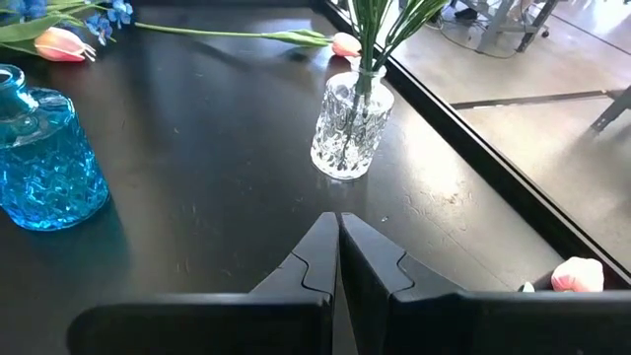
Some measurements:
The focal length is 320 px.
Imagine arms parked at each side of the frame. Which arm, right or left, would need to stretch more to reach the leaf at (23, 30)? right
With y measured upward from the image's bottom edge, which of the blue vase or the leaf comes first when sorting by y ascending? the blue vase
